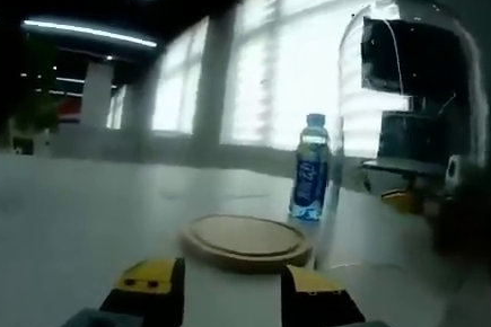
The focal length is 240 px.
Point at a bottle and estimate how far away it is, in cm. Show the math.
Location: (313, 149)
Edges: (305, 218), (318, 114)
Apparent size = √((318 - 305)² + (218 - 114)²) = 105 px
True size ≈ 21.3 cm
Distance = focal length · true size / apparent size = 240 · 21.3 / 105 = 48.7 cm
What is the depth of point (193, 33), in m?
3.045
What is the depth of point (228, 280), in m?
0.224
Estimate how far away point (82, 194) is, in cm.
46.5
